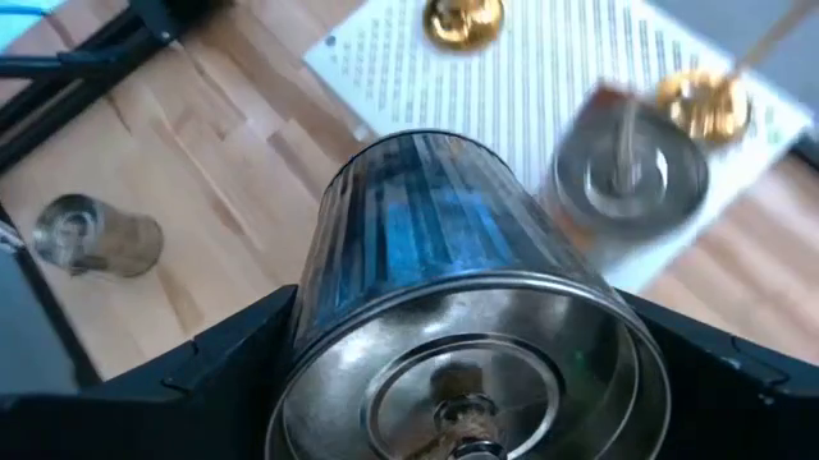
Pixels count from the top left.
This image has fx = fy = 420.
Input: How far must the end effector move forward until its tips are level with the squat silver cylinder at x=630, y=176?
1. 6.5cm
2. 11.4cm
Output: 2
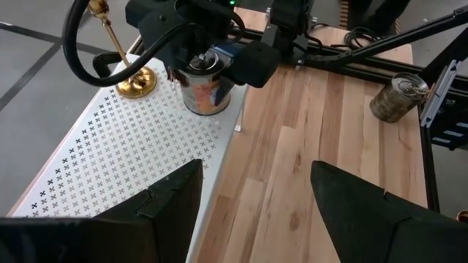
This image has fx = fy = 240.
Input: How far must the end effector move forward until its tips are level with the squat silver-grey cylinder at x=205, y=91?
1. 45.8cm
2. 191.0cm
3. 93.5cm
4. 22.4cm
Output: 4
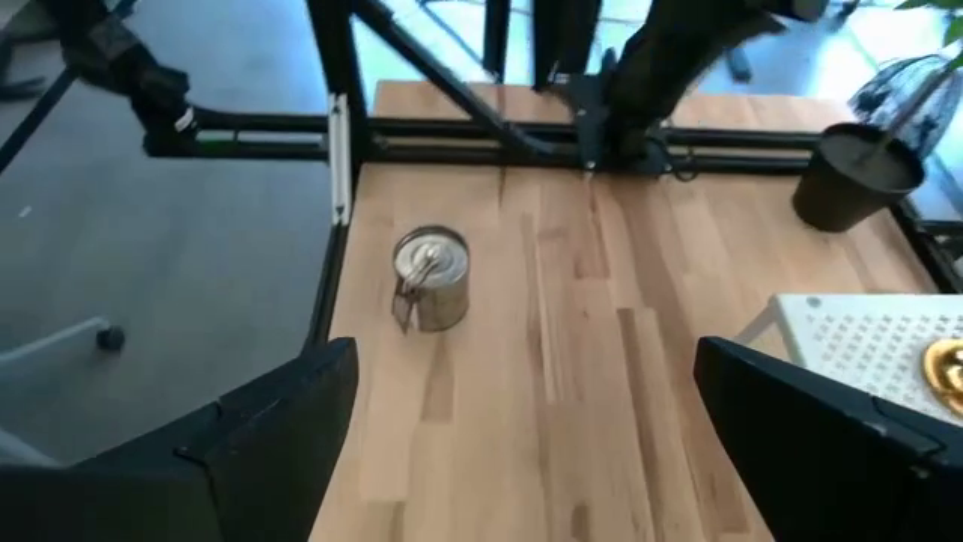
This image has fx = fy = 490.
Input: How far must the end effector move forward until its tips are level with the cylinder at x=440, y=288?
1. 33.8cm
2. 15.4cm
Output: 1
